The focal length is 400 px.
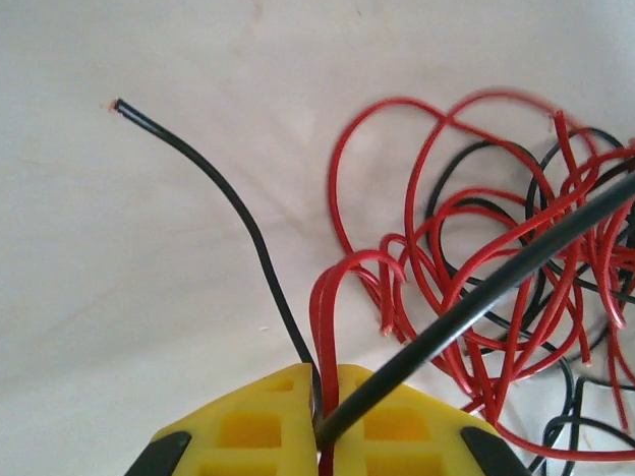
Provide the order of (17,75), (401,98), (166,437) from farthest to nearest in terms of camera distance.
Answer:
(401,98) > (17,75) > (166,437)

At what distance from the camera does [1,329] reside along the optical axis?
0.12 metres

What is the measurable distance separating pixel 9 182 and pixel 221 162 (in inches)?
2.59

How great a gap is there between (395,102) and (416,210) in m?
0.05

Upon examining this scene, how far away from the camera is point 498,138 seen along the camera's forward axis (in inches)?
7.43

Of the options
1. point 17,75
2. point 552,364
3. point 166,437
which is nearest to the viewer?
point 166,437

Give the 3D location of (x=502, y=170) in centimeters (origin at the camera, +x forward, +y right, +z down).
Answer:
(19.0, 8.8, -3.2)

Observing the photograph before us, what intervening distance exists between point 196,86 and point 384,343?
4.86 inches

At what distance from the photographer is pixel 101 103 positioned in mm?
133

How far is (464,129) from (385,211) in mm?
56

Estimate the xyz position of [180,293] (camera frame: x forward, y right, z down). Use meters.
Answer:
(0.140, -0.048, 0.019)

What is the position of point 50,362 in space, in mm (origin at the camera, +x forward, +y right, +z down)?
(127, -85, 40)

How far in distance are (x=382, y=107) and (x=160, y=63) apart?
0.286 feet

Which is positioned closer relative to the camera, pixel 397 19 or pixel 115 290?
pixel 115 290

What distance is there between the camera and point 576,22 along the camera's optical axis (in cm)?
20.9

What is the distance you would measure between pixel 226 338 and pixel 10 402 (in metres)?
0.07

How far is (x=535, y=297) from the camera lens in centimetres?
19.2

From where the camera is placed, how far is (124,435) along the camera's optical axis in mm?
133

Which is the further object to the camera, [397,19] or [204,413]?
[397,19]

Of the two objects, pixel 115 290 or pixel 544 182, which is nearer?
pixel 115 290

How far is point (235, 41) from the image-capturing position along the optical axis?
0.15 metres

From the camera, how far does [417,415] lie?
0.07 metres

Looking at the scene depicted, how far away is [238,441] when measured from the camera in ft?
0.22
